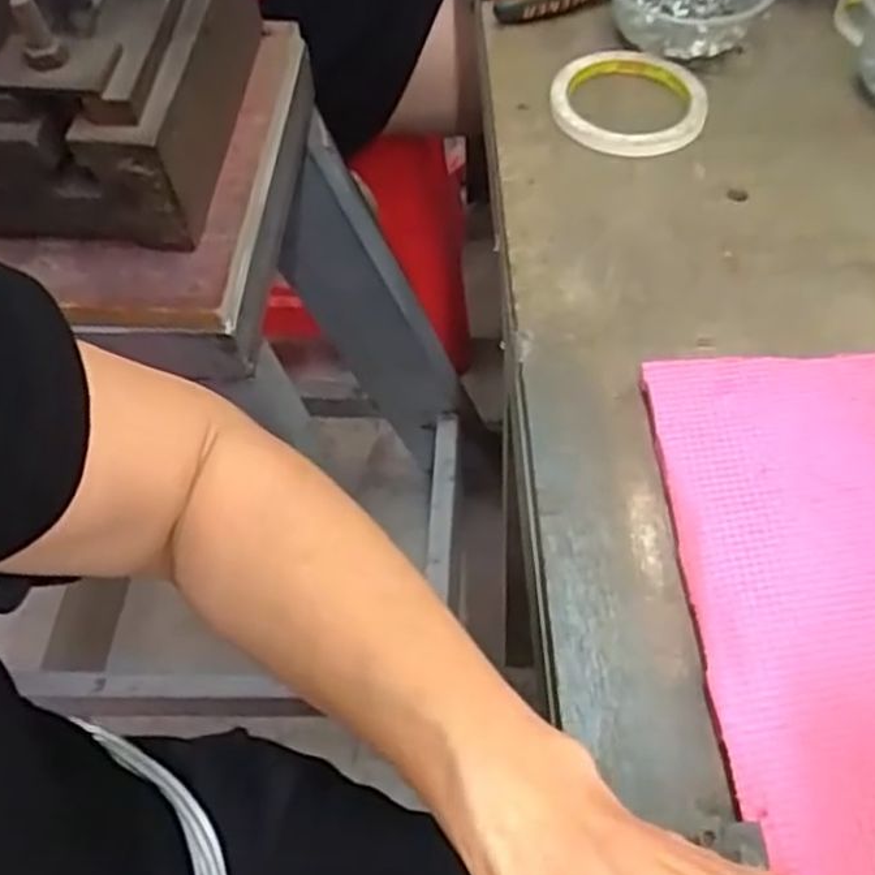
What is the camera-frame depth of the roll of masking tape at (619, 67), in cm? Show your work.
Edges: (549, 105), (708, 105)
Physical size across the view ≈ 10.2 cm
Apparent size = 708 - 549 = 159 px
Focal length ≈ 860 px
Distance from the camera = focal length · physical size / apparent size = 860 · 10.2 / 159 = 55.2 cm
